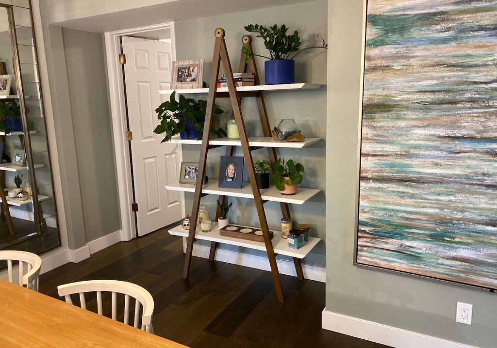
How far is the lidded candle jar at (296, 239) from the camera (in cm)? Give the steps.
Edge pixels: (295, 228), (295, 249)
True size ≈ 14.4 cm
Size in pixels = 249 - 228 = 21 px
Focal length ≈ 390 px
Depth = focal length * true size / size in pixels = 390 * 14.4 / 21 = 267.4 cm
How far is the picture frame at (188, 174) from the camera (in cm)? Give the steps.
Edge pixels: (188, 162), (188, 184)
True size ≈ 18.7 cm
Size in pixels = 184 - 162 = 22 px
Depth = focal length * true size / size in pixels = 390 * 18.7 / 22 = 331.5 cm
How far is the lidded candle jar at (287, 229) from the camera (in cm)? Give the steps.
Edge pixels: (286, 218), (286, 238)
True size ≈ 15.4 cm
Size in pixels = 238 - 218 = 20 px
Depth = focal length * true size / size in pixels = 390 * 15.4 / 20 = 300.3 cm
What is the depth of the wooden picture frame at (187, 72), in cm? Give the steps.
Edge pixels: (171, 74), (203, 74)
True size ≈ 25.4 cm
Size in pixels = 203 - 171 = 32 px
Depth = focal length * true size / size in pixels = 390 * 25.4 / 32 = 309.6 cm
